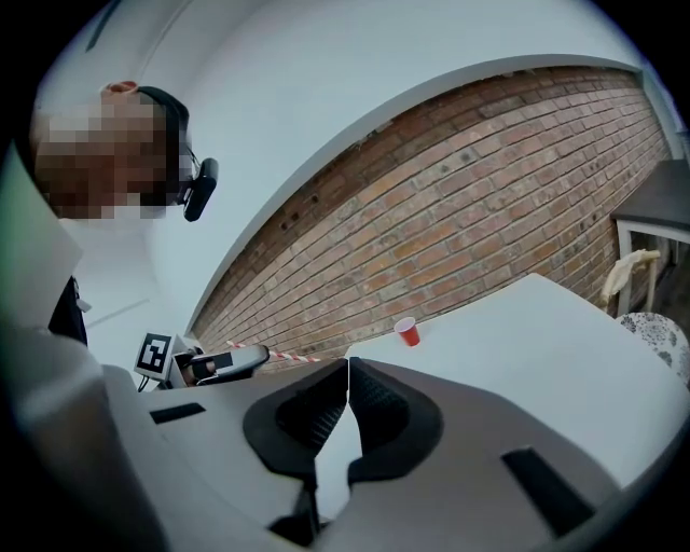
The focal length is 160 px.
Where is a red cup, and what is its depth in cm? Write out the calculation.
Location: (405, 327)
Edges: (402, 319), (415, 345)
Apparent size = √((415 - 402)² + (345 - 319)²) = 29 px
Physical size ≈ 9.7 cm
Distance = focal length · physical size / apparent size = 160 · 9.7 / 29 = 53.5 cm
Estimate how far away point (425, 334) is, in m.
0.521
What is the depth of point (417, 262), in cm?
55.8
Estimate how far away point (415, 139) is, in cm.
44.0
